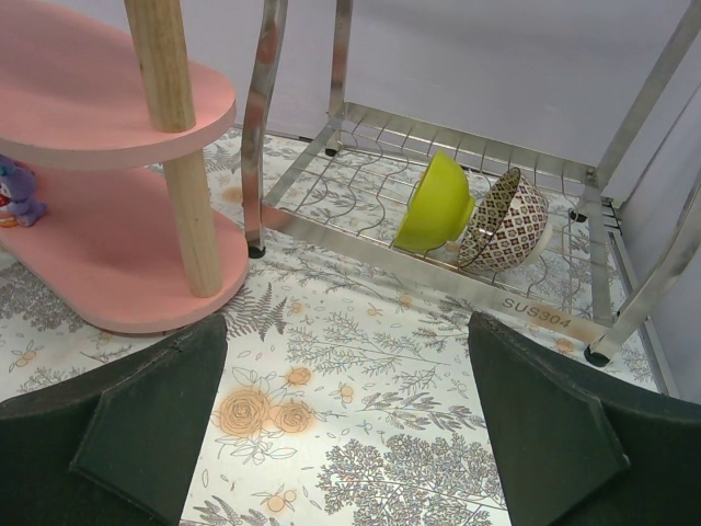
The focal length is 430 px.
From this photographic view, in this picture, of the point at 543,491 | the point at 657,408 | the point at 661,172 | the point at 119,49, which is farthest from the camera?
the point at 661,172

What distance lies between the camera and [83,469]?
2.78 inches

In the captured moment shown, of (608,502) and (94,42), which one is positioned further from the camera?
(94,42)

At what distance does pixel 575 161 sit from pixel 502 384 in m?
0.563

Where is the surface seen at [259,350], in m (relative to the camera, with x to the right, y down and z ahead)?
(-0.085, 0.076, 0.400)

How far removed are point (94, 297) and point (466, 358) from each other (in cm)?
35.1

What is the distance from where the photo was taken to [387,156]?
69.4cm

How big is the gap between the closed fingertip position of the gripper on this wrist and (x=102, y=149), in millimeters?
210

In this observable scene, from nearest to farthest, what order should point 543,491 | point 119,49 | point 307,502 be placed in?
1. point 543,491
2. point 307,502
3. point 119,49

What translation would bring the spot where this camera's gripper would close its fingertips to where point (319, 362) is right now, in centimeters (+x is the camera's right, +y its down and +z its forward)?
(-2.8, 6.7, 24.7)

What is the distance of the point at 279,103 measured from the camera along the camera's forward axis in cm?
72.2

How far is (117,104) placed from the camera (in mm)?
307

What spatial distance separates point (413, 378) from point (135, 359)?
1.062ft

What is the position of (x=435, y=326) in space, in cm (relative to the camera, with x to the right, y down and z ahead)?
(8.7, 5.9, 44.3)

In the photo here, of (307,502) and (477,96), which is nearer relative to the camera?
(307,502)

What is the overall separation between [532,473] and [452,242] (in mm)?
371

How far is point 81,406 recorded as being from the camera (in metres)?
0.071

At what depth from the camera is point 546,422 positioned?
8.8 centimetres

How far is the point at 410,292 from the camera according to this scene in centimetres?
47.5

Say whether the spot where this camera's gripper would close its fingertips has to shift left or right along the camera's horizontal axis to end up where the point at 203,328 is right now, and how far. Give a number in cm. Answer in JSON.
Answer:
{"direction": "left", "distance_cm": 4.2}

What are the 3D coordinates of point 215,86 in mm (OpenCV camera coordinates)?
(-110, -148, 348)

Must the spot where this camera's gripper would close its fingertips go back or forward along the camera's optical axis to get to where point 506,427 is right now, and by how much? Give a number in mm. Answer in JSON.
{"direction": "back", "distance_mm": 38}

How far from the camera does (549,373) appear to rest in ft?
0.295

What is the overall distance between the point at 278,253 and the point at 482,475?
30.5 cm

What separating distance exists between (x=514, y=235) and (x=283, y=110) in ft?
1.588

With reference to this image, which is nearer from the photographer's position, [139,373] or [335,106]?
[139,373]

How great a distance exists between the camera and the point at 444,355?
16.41 inches
